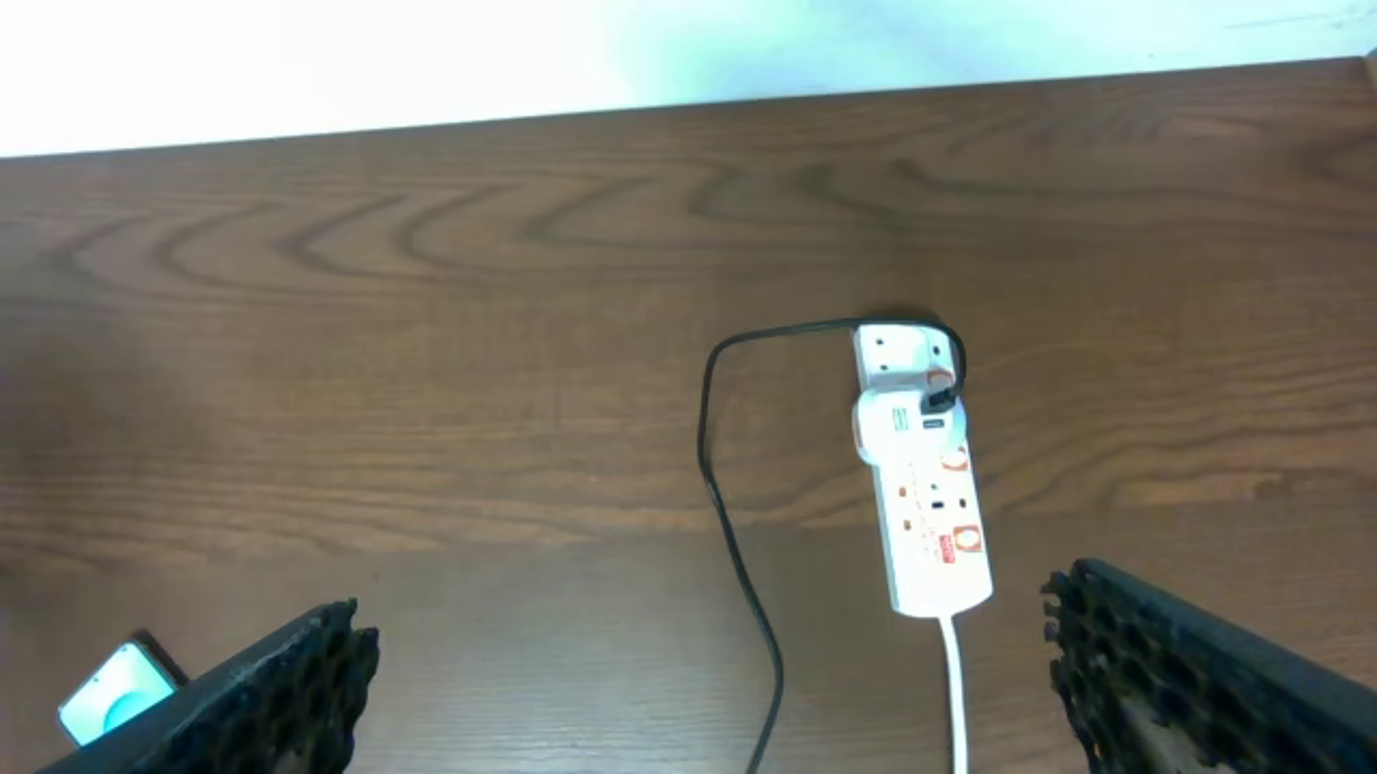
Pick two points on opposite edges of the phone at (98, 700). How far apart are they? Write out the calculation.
True span ≈ 7.6 cm
Opposite edges: (62, 725), (157, 662)
Span in the image = sqrt((157 - 62)^2 + (725 - 662)^2) = 114 px
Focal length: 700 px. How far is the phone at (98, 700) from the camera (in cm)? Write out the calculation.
Distance = focal length * true span / span in the image = 700 * 7.6 / 114 = 46.7 cm
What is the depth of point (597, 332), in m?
0.543
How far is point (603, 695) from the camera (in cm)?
47.7
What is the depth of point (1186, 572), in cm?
48.3
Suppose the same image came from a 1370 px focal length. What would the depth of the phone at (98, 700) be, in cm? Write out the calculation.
Distance = focal length * true span / span in the image = 1370 * 7.6 / 114 = 91.3 cm
